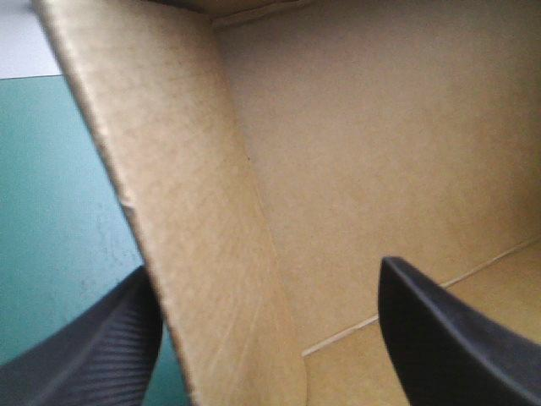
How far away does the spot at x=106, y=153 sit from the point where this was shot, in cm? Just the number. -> 7.7
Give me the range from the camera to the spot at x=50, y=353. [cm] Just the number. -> 7.5
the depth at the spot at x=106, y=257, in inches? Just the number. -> 14.3
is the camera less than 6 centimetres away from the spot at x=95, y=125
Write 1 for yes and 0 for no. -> 0
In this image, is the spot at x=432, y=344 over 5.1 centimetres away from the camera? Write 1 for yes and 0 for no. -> 1
